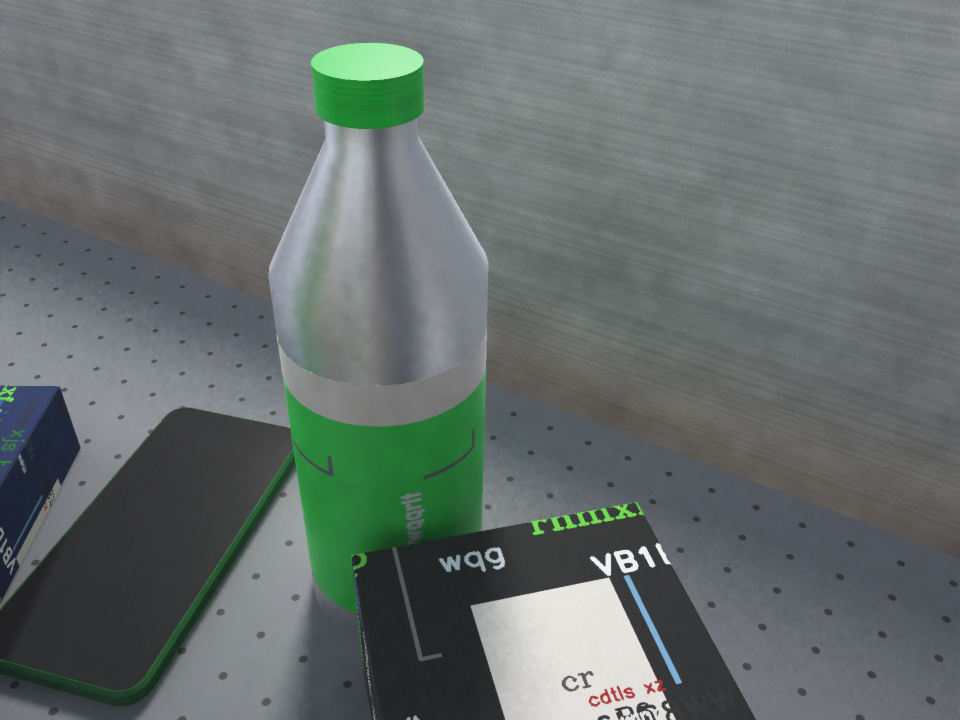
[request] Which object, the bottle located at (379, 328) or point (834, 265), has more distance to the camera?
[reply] point (834, 265)
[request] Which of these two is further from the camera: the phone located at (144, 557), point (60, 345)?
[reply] point (60, 345)
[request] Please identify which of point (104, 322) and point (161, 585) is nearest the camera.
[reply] point (161, 585)
